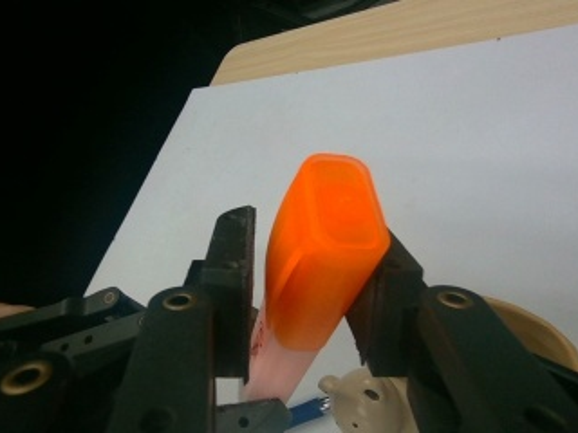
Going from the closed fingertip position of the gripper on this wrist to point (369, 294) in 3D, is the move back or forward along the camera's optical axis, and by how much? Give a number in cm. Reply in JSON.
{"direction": "back", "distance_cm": 3.0}

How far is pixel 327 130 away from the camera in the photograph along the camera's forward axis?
14.23 inches

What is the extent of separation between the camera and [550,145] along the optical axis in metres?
0.245

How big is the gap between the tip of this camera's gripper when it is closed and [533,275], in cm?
17.1

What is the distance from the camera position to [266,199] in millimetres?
368

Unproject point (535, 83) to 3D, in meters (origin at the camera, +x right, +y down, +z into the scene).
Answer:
(0.161, -0.087, 0.267)

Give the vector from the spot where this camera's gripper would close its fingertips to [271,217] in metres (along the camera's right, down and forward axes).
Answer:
(-0.017, -0.005, 0.241)

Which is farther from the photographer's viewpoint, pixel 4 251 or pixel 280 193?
pixel 4 251

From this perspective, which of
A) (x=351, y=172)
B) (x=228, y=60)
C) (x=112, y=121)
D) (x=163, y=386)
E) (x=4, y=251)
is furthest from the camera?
(x=112, y=121)

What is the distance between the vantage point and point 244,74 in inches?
20.99

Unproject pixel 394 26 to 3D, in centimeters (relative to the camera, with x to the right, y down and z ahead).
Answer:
(10.5, -19.2, 40.1)

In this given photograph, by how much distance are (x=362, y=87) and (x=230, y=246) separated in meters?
0.314

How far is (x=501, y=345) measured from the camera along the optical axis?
6.3cm

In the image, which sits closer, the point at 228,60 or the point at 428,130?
the point at 428,130

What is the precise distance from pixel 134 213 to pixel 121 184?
62.3 centimetres

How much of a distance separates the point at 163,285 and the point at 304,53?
0.315 meters

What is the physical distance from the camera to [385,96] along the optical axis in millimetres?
339

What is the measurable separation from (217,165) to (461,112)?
0.832 ft

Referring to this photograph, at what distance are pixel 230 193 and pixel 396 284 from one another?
0.337 metres

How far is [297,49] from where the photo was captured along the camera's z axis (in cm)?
48.5

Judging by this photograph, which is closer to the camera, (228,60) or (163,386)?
(163,386)

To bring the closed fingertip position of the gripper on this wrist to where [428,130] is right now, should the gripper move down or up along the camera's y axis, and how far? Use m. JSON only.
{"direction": "up", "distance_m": 0.070}

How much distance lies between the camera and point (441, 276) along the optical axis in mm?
247

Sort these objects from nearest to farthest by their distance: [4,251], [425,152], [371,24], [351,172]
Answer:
1. [351,172]
2. [425,152]
3. [371,24]
4. [4,251]

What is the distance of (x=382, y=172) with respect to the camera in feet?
1.008

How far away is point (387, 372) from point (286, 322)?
2.3 cm

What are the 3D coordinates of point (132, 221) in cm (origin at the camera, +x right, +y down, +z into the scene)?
(-20.3, 0.6, 49.6)
